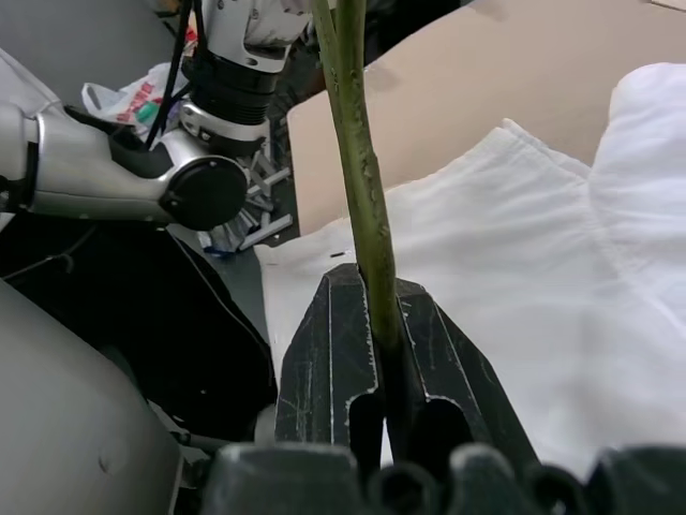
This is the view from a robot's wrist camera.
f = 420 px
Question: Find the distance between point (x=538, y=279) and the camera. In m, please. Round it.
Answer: 0.24

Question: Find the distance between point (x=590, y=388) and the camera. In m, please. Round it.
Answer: 0.20

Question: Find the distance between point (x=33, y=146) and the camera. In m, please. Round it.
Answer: 0.27

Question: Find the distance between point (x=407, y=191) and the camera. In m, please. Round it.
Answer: 0.36

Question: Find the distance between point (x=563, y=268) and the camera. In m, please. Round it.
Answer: 0.24

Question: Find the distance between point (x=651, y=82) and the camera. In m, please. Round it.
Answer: 0.28

